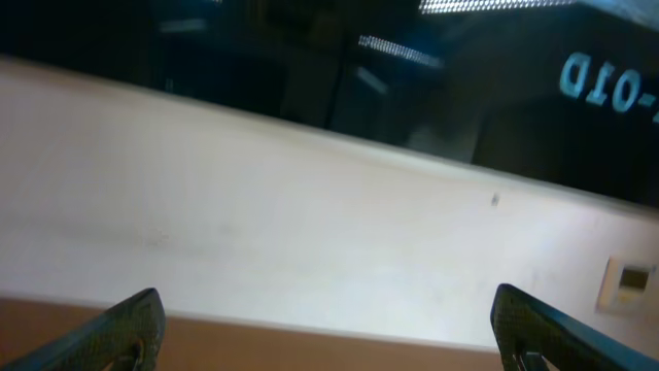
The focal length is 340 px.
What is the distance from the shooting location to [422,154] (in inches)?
27.11

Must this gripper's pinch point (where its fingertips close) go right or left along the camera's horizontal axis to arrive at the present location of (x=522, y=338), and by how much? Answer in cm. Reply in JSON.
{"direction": "right", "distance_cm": 4.8}

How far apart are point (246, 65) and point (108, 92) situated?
23.6 cm

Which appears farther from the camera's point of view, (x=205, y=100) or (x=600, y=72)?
(x=600, y=72)

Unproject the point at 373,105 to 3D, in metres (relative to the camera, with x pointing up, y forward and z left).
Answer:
(0.158, 0.656, -0.084)

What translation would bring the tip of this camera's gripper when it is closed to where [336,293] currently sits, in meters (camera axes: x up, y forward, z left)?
(-0.181, 0.577, -0.013)

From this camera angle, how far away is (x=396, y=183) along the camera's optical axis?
26.52 inches

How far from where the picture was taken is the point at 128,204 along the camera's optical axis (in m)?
0.584

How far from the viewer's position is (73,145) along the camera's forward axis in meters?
0.559

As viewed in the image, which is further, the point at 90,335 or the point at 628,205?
the point at 628,205

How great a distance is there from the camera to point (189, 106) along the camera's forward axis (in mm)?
588

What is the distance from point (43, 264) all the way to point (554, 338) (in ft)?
2.431

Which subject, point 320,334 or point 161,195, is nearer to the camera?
point 161,195

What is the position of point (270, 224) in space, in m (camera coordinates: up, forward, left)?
(-0.072, 0.634, 0.114)

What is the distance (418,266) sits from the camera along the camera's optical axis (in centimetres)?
69.9

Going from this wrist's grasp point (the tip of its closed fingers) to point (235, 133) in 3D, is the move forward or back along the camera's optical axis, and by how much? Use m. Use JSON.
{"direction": "forward", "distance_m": 0.512}

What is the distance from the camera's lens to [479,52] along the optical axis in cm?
69.1

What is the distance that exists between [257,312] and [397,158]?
0.409 m

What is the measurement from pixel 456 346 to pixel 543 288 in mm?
247

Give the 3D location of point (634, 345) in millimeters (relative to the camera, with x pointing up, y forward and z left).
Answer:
(-402, 835, -767)

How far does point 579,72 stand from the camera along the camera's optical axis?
74.8 cm

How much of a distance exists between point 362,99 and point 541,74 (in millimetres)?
414

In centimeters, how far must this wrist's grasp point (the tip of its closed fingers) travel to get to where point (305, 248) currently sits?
56.5

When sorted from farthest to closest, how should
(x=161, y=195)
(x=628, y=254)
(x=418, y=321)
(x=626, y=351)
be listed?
(x=628, y=254), (x=418, y=321), (x=161, y=195), (x=626, y=351)

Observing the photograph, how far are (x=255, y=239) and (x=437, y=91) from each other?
0.467 meters

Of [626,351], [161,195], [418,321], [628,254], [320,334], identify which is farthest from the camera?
[628,254]

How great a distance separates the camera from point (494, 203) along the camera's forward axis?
72.0cm
